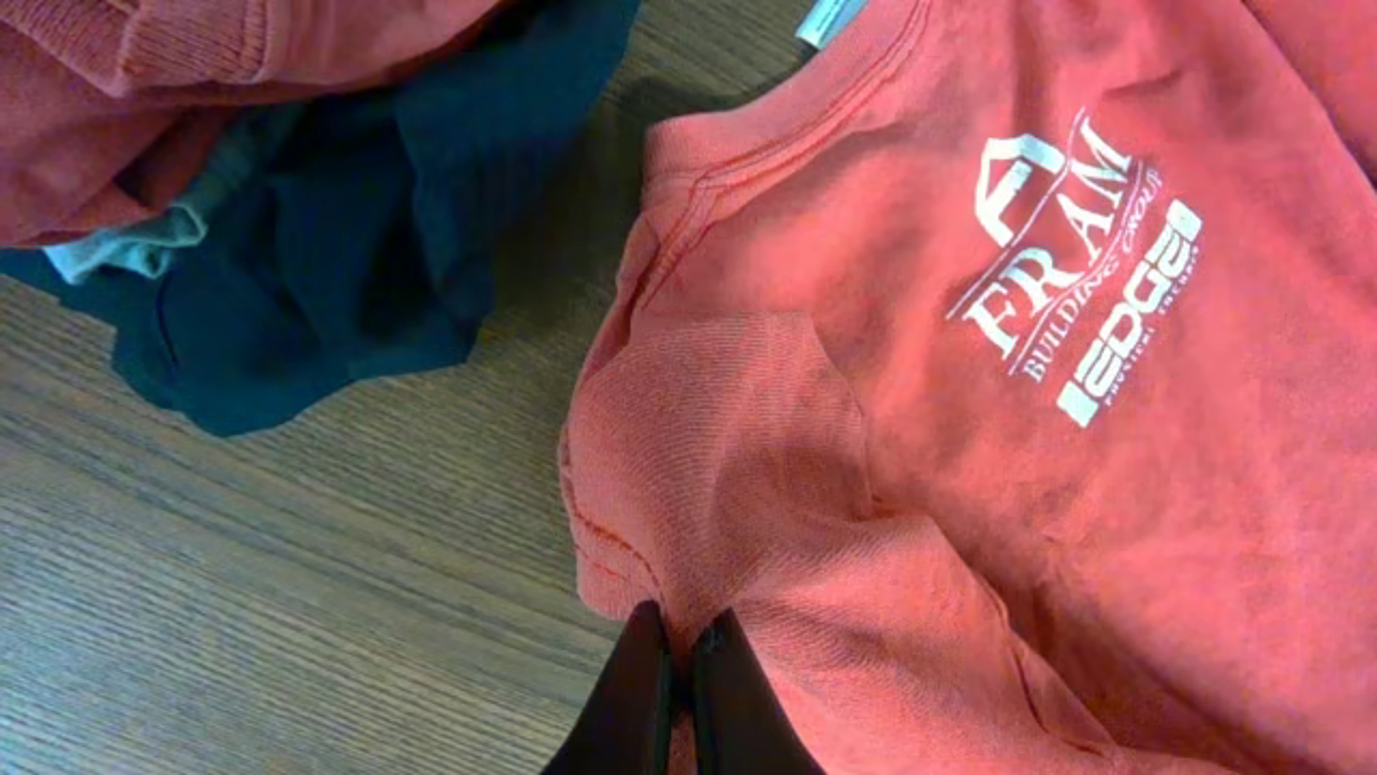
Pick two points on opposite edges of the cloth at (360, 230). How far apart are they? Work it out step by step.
Physical size ~ 6.1 cm
Opposite edges: (307, 112), (424, 369)
Apparent size = sqrt((424 - 307)**2 + (369 - 112)**2) = 282 px
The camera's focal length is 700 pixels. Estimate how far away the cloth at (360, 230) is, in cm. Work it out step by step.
Depth = focal length * physical size / apparent size = 700 * 6.1 / 282 = 15.1 cm
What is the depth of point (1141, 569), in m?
0.242
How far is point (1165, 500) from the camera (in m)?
0.247
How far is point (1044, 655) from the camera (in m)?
0.233
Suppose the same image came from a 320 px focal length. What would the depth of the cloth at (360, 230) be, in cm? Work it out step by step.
Depth = focal length * physical size / apparent size = 320 * 6.1 / 282 = 6.9 cm
